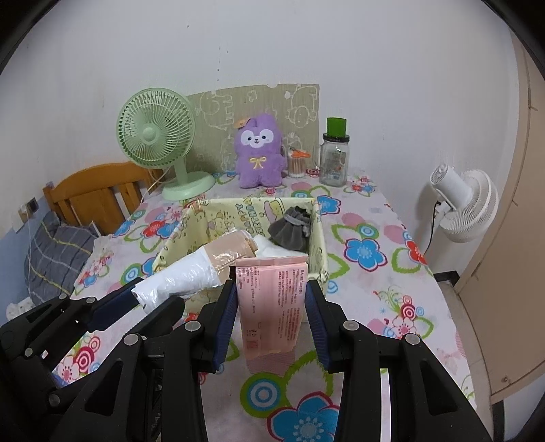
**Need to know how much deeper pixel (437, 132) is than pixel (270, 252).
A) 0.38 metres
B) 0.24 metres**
B

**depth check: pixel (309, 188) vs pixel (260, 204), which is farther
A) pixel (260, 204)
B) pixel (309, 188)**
B

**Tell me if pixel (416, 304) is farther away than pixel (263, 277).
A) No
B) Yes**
B

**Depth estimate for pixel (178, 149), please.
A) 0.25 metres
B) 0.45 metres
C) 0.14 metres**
B

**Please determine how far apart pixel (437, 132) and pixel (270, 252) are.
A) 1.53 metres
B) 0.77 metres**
B

